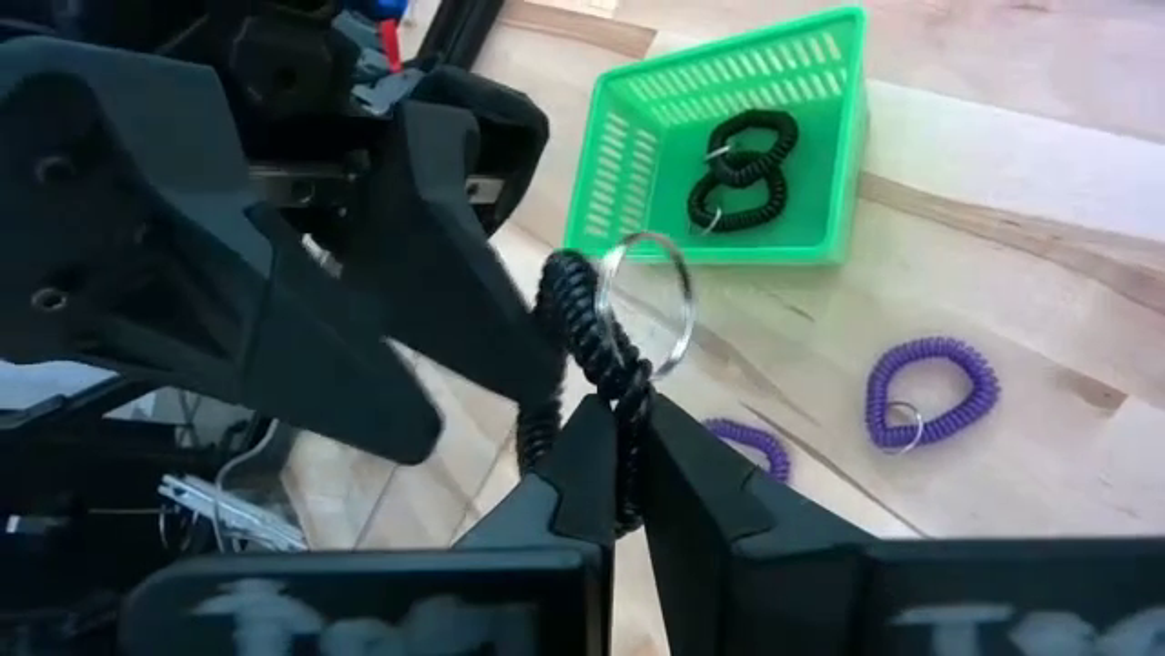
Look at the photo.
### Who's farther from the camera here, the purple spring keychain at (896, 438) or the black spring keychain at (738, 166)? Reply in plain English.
The black spring keychain.

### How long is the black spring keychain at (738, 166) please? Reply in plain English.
3 inches, roughly.

